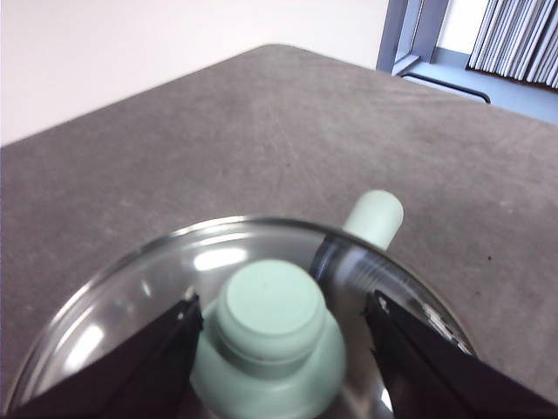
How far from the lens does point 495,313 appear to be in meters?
0.34

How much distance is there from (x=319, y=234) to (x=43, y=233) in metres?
0.31

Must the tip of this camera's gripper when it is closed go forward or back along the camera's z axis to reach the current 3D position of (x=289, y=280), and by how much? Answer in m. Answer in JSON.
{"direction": "back", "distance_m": 0.019}

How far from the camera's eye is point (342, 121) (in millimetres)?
592

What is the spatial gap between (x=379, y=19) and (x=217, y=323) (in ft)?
4.57

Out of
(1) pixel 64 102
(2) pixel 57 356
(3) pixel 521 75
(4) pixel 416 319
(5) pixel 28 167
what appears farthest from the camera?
(3) pixel 521 75

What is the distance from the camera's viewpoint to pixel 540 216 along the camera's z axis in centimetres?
45.3

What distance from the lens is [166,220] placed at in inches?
15.87

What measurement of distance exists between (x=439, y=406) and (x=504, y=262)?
0.37 metres

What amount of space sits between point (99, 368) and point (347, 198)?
0.39 metres

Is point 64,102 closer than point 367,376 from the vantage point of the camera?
No

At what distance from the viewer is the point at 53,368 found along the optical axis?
132 mm

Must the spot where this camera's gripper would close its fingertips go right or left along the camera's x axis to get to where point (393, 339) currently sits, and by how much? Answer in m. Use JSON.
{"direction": "right", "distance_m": 0.026}

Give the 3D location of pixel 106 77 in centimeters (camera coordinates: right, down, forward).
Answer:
(-25.3, -18.8, 56.4)

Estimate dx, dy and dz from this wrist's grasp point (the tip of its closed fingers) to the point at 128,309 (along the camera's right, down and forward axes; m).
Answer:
(-0.062, 0.012, 0.024)

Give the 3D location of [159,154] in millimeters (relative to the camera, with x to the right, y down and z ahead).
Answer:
(-156, -70, 494)

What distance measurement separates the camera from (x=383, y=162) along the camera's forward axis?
1.690 ft

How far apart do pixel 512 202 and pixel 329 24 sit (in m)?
0.75

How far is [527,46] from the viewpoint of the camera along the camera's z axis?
276.7cm

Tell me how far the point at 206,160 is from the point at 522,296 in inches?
14.48

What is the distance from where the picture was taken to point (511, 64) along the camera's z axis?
113.65 inches

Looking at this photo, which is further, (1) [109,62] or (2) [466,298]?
(1) [109,62]

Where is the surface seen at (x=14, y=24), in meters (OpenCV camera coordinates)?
(-0.301, -0.206, 0.437)

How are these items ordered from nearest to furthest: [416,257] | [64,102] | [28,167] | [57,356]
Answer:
[57,356], [416,257], [28,167], [64,102]

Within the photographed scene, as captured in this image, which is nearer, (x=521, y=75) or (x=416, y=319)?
(x=416, y=319)

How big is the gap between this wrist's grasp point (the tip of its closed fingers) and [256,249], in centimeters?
5.8

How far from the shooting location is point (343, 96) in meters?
0.66
